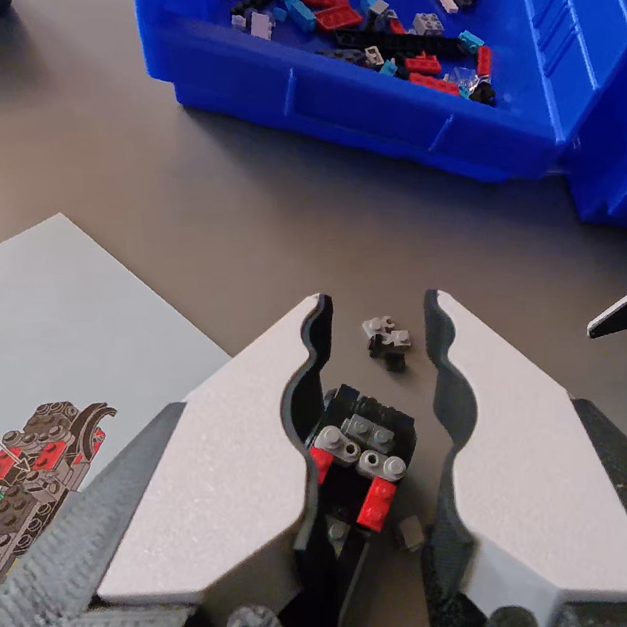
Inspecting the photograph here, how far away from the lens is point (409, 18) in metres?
0.371

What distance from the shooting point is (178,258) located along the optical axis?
0.764ft

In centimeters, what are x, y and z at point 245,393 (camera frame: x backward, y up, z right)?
(-9.8, -1.6, -1.2)

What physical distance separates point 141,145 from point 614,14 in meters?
0.232

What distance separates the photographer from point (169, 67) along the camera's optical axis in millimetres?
245

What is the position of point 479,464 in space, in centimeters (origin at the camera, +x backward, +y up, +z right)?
(-7.6, -2.5, 2.7)

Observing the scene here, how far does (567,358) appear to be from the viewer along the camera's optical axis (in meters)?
0.245

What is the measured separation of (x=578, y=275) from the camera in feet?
0.912

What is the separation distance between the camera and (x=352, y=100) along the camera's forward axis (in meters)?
0.246

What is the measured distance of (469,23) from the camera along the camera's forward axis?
38.5 centimetres

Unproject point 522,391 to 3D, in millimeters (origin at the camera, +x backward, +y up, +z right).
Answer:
(-90, -15, 40)

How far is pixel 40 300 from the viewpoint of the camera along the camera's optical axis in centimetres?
21.0

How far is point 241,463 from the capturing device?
0.270 feet
